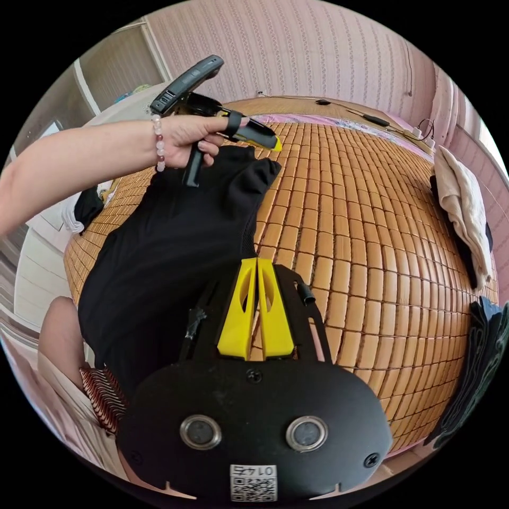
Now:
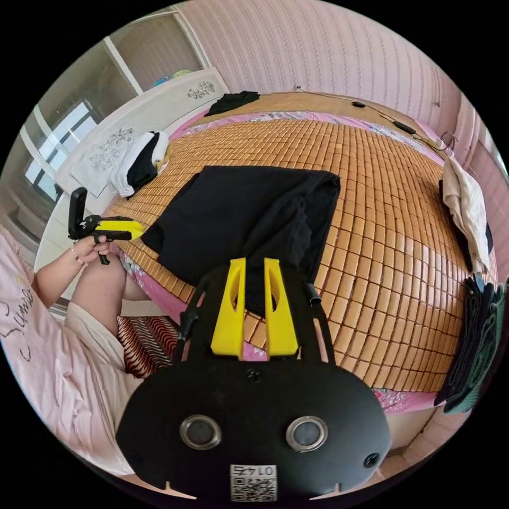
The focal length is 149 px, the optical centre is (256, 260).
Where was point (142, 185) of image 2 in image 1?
[91, 219]
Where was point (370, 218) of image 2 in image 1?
[342, 254]
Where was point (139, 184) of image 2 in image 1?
[88, 218]
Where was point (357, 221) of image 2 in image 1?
[319, 263]
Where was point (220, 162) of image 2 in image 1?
hidden
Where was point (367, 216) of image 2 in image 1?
[337, 251]
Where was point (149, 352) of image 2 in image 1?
[112, 408]
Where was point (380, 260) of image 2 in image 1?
[356, 326]
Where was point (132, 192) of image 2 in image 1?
[82, 227]
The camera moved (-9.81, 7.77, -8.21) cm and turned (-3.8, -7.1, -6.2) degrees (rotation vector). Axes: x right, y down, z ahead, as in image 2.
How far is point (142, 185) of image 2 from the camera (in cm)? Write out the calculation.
In image 1: (91, 219)
Lens distortion: too large to triangulate
Depth by eye ≈ 55.2 cm
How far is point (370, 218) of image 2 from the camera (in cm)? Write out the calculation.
In image 1: (342, 254)
Lens distortion: too large to triangulate
Depth by eye ≈ 23.9 cm
